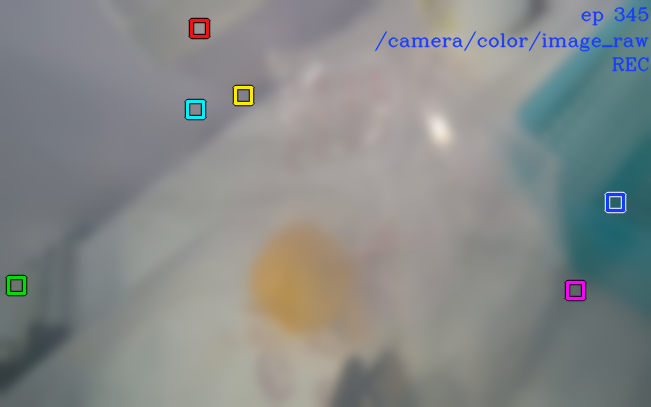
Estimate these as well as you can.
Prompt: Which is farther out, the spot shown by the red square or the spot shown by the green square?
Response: the spot shown by the green square

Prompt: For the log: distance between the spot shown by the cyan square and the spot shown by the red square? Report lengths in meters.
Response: approx. 0.189 meters

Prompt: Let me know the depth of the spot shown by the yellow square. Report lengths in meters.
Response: approx. 0.634 meters

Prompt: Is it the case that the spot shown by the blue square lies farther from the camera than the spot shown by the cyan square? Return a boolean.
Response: false

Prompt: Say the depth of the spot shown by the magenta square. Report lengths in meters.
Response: approx. 0.192 meters

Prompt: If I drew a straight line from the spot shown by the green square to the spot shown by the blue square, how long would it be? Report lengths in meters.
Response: approx. 0.747 meters

